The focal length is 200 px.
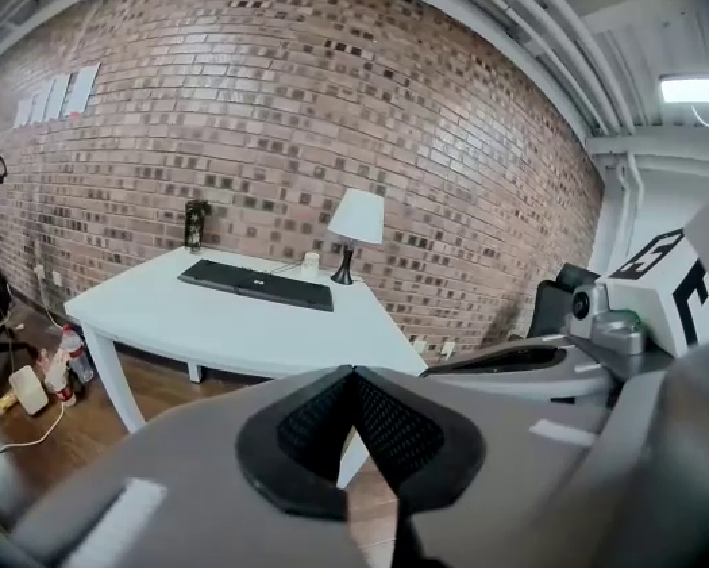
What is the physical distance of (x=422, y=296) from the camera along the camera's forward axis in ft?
3.609

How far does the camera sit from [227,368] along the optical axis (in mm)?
317

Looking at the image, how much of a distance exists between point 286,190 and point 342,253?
14.29 inches

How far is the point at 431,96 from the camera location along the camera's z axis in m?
0.726

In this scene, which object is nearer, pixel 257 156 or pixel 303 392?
pixel 303 392

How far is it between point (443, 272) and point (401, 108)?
855mm

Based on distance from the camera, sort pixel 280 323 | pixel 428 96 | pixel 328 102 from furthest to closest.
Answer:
pixel 428 96
pixel 328 102
pixel 280 323

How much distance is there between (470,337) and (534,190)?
1138 mm

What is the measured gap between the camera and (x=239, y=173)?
687mm

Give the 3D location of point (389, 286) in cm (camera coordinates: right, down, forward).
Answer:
(17.8, 1.1, 102.5)

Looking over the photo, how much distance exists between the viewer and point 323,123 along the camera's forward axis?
688mm

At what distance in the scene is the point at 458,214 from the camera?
978 mm

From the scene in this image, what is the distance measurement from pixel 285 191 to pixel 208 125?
1.450ft

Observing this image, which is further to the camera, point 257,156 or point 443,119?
point 443,119

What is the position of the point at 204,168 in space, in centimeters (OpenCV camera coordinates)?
(-61.1, -46.1, 63.9)

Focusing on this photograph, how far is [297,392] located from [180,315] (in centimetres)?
42.4

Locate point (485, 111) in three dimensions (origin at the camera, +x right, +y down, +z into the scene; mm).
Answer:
(744, -951, 801)

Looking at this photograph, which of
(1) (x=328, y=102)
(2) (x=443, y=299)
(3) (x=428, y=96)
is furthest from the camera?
(2) (x=443, y=299)

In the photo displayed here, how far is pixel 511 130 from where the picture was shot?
2.864 ft

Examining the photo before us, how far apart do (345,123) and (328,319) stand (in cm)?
78.1

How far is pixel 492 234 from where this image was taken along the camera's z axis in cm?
108.2

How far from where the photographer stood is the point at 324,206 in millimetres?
816
